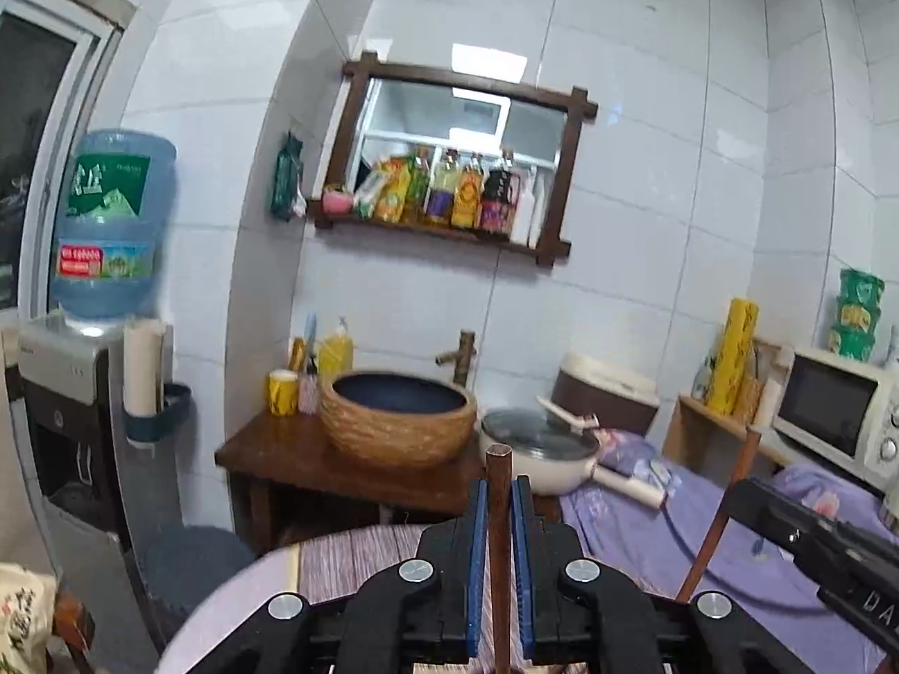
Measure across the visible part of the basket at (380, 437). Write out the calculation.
Actual size ~ 34.4 cm
Opposite edges: (321, 409), (470, 432)
Size in pixels = sqrt((470 - 321)**2 + (432 - 409)**2) = 151 px
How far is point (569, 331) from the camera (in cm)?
129.6
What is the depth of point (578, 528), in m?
0.893
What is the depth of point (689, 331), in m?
1.340
